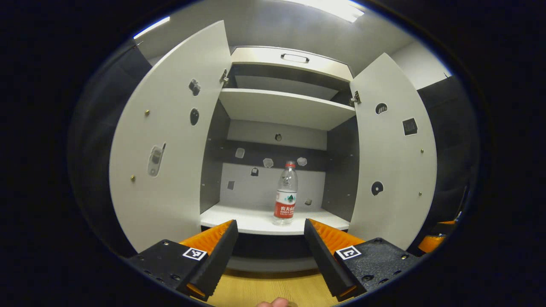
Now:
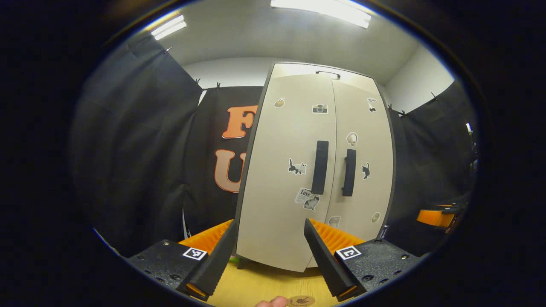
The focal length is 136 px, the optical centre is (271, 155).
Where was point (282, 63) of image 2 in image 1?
[247, 47]
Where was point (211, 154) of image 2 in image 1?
hidden
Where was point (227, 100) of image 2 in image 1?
hidden
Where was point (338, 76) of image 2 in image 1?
[306, 59]
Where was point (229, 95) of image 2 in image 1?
hidden
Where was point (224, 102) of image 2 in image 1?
hidden
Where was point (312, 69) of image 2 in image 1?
[279, 52]
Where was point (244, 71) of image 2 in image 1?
hidden
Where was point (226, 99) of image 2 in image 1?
hidden
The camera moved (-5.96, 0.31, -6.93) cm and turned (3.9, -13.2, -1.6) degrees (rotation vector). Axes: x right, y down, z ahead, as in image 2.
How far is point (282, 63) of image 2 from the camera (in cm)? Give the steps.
Same point in image 1: (247, 47)
Lens distortion: too large to triangulate
Depth: about 52.1 cm
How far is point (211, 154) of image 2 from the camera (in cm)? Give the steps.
Same point in image 1: hidden, so can't triangulate
Depth: about 92.2 cm
